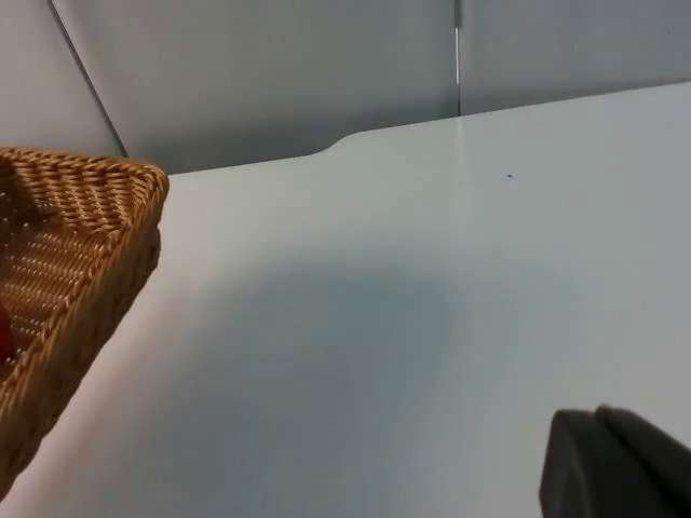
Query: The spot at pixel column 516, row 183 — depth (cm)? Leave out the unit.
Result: 66.5
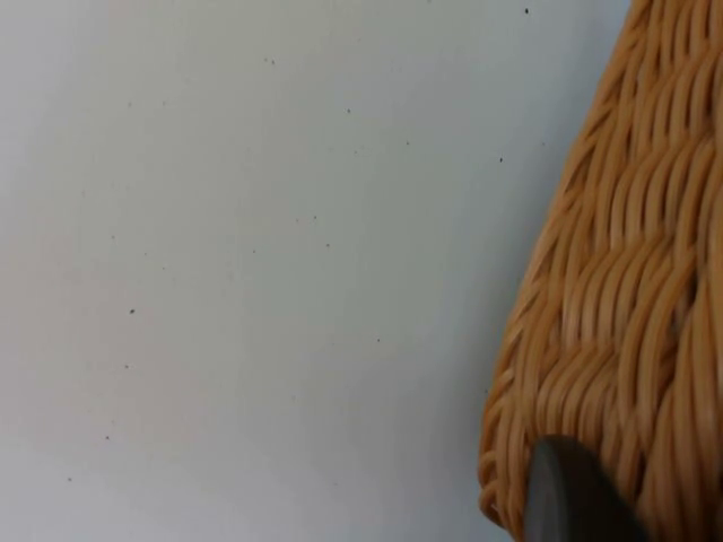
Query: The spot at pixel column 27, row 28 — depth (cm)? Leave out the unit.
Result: 17.7
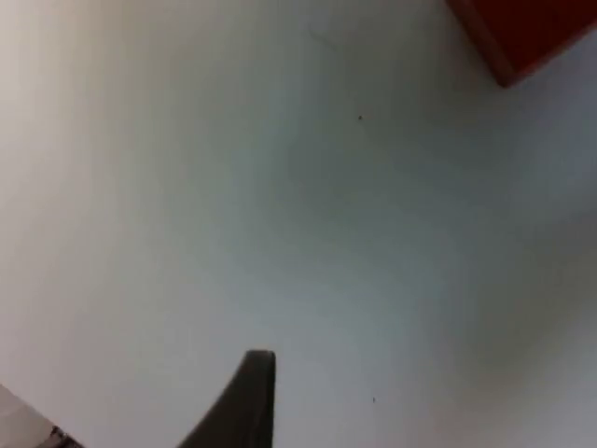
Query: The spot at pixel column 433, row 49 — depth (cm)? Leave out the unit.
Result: 24.4
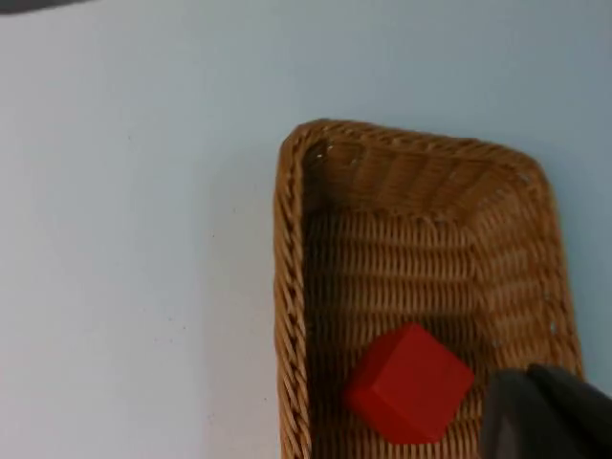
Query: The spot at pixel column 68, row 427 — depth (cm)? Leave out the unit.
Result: 32.3
